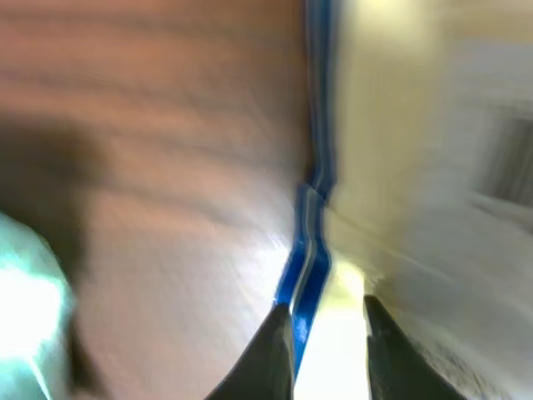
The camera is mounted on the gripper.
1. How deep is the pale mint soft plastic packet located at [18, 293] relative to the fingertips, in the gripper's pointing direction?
0.3 inches
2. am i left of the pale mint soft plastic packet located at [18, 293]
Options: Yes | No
No
